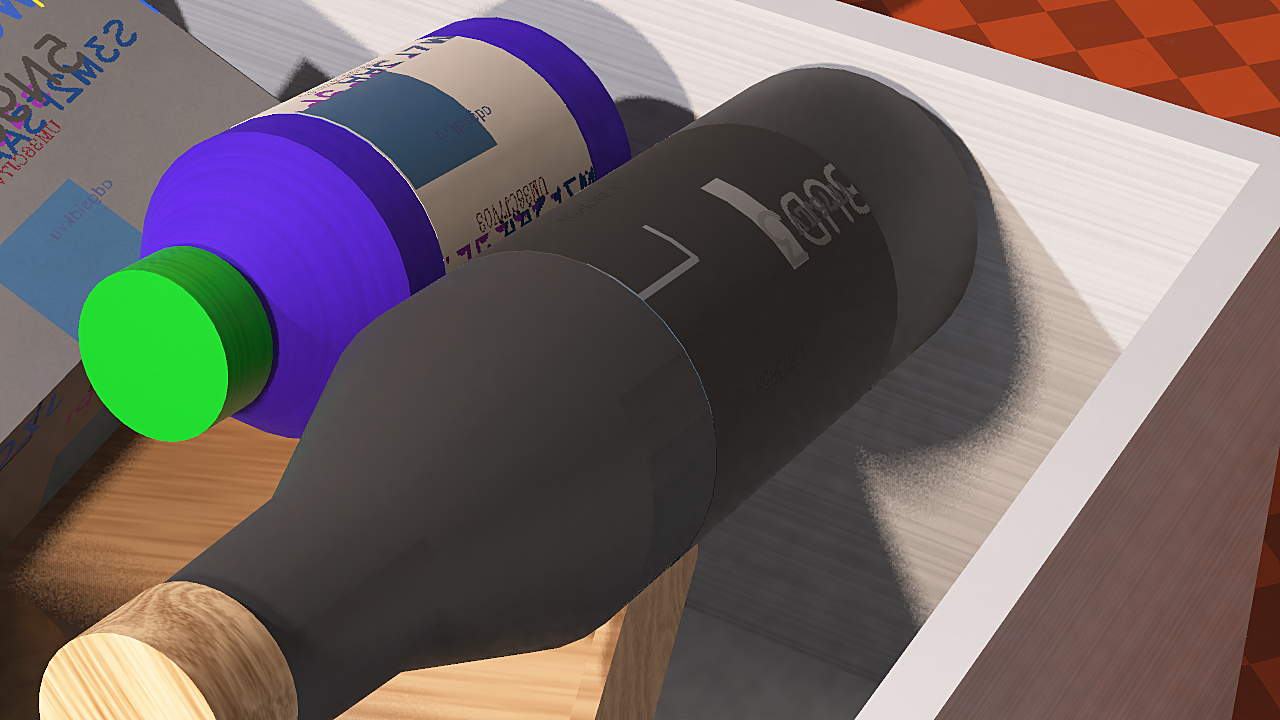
measured depth of the bottle at (337, 222): 512 millimeters
distance from camera to the surface at (628, 630): 544 millimeters
the bottle at (337, 222) to the surface at (743, 523) straight line: 187 millimeters
the surface at (743, 523) camera distance: 673 millimeters
